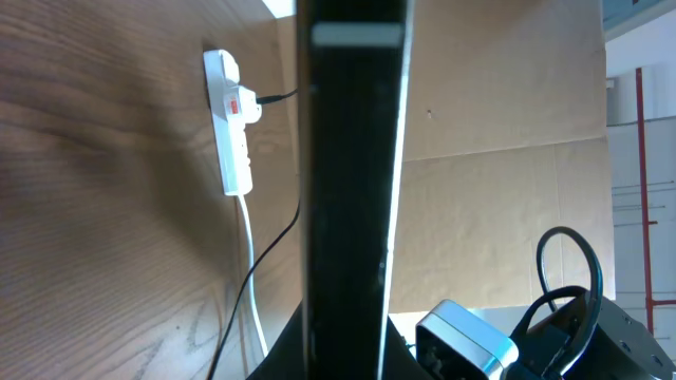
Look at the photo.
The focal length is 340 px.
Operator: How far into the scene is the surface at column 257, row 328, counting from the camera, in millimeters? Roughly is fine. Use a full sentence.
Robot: The surface at column 257, row 328 sits 573 millimeters from the camera.
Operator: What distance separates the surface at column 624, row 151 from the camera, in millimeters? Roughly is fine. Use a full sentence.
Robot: In this image, the depth of the surface at column 624, row 151 is roughly 3171 millimeters.
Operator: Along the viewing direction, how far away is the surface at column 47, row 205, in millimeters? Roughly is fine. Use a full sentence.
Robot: The surface at column 47, row 205 lies at roughly 231 millimeters from the camera.
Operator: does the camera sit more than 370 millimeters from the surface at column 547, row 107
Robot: Yep
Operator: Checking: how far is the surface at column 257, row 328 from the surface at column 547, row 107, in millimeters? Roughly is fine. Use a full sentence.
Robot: distance from the surface at column 257, row 328 to the surface at column 547, row 107 is roughly 835 millimeters
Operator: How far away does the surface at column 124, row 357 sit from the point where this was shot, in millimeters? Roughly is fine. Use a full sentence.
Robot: From the viewpoint of this photo, the surface at column 124, row 357 is 284 millimeters away.
